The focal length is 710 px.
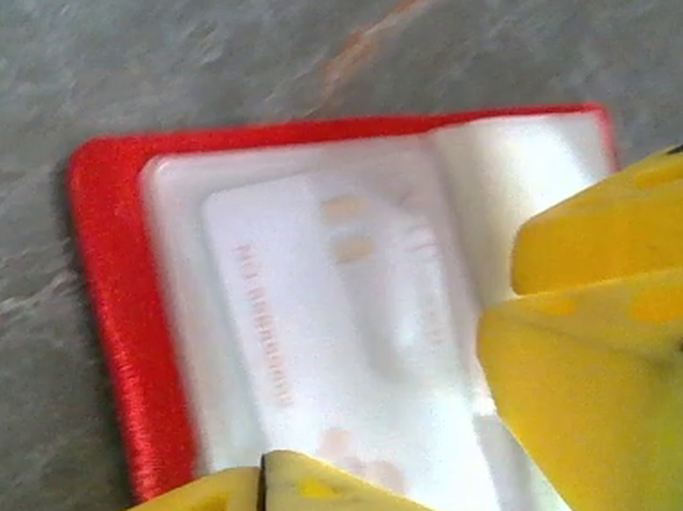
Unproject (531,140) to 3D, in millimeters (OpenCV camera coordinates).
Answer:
(40, -25, 154)

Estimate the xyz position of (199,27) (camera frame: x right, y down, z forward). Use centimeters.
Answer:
(-2.5, -4.1, 12.3)

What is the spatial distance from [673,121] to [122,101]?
19.1 centimetres

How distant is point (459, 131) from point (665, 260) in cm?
4.5

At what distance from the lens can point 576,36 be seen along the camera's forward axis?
0.21 m

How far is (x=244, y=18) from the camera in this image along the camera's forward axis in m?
0.13

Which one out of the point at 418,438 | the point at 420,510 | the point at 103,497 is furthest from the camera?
the point at 418,438

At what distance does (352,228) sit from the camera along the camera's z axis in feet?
0.42

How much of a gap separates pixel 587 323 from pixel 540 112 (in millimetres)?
102

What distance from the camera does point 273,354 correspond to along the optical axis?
0.11 m

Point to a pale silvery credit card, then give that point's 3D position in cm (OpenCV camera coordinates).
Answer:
[300,320], at (-0.7, 1.1, 11.7)

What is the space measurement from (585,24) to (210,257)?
152 millimetres

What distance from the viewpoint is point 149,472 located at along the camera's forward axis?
102 mm

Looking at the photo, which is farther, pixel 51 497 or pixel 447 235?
pixel 447 235

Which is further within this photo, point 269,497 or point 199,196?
point 199,196

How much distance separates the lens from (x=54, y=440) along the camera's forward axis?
0.10 metres

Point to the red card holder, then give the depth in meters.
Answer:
(108,284), 0.102 meters

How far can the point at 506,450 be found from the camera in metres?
0.14

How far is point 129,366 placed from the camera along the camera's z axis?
102 millimetres
